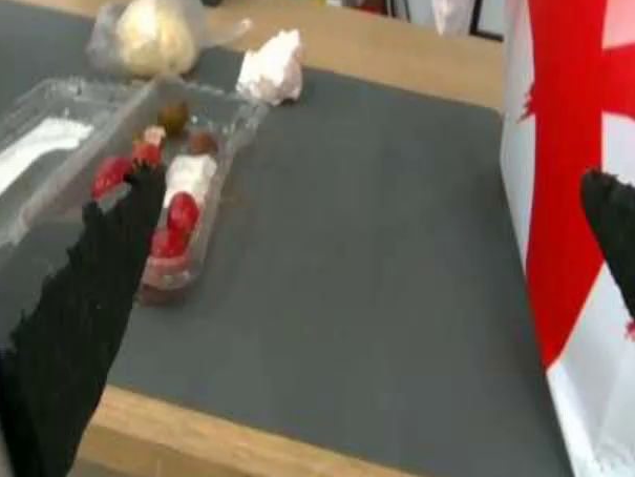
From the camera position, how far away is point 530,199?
11.19 inches

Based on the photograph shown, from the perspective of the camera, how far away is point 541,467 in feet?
0.85

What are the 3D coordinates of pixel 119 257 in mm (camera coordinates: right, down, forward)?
(-44, 3, 114)

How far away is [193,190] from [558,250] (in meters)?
0.24

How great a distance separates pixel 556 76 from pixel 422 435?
151mm

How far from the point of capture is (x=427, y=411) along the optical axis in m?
0.28

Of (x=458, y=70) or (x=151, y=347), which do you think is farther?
(x=458, y=70)

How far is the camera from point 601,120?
21.3cm

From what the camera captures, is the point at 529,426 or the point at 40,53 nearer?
the point at 529,426

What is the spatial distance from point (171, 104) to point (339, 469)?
303 millimetres

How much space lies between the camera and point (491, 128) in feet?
1.79

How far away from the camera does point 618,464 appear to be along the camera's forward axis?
0.799 ft

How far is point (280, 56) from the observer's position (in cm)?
51.1

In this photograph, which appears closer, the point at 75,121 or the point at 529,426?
the point at 529,426

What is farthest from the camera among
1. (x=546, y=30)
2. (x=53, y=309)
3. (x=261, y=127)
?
(x=261, y=127)

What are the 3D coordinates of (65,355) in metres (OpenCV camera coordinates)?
(-0.045, 0.015, 0.093)

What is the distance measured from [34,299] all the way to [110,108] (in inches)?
15.83

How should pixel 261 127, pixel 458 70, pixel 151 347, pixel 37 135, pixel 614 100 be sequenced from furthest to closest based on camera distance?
pixel 458 70 > pixel 261 127 > pixel 37 135 > pixel 151 347 > pixel 614 100

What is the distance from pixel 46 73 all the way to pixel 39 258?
0.47 metres

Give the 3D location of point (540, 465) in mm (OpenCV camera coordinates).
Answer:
(112, 86, 260)

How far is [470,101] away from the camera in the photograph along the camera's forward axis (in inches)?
23.75

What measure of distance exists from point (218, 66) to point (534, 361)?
403mm

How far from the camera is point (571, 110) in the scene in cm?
23.2
